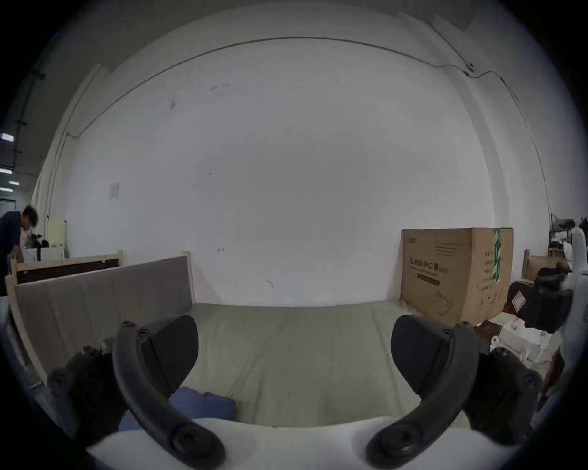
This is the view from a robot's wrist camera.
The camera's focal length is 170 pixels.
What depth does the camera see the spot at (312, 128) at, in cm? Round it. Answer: about 107 cm
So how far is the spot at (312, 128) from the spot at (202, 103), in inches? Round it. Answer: about 40 in
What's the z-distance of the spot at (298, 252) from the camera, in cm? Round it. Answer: about 110 cm
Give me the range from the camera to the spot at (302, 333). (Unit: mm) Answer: about 751 mm
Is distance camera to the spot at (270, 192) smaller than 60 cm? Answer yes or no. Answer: no
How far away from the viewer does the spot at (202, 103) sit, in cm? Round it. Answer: about 110 cm
